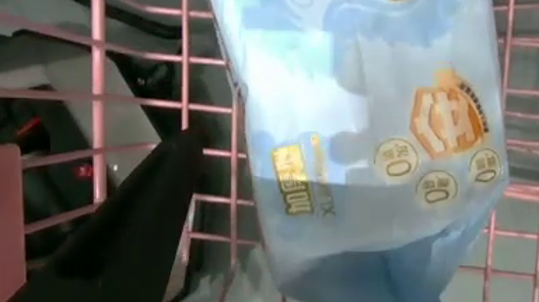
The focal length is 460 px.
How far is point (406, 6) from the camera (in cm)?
11.5
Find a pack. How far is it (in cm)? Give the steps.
Position in the image: (370, 118)
Edges: (245, 124), (501, 97)
Apparent size = √((501 - 245)² + (124 - 97)²) = 257 px
Real size ≈ 6.9 cm
Depth = focal length · real size / apparent size = 460 · 6.9 / 257 = 12.4 cm
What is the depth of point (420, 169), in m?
0.117
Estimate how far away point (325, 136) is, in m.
0.117
